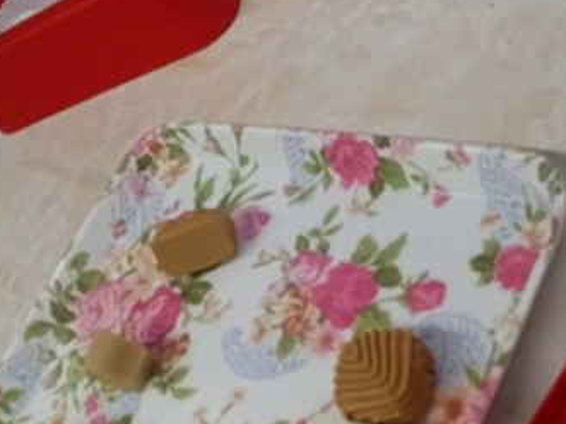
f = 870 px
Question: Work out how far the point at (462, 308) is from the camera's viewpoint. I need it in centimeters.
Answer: 25.9 centimeters.

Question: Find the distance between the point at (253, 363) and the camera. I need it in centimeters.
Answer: 29.3 centimeters.

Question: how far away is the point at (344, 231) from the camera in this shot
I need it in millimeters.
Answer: 305 millimeters.

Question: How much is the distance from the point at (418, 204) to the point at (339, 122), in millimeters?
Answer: 67 millimeters.

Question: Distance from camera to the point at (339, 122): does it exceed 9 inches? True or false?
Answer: True.

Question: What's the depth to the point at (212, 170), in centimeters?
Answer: 36.9 centimeters.

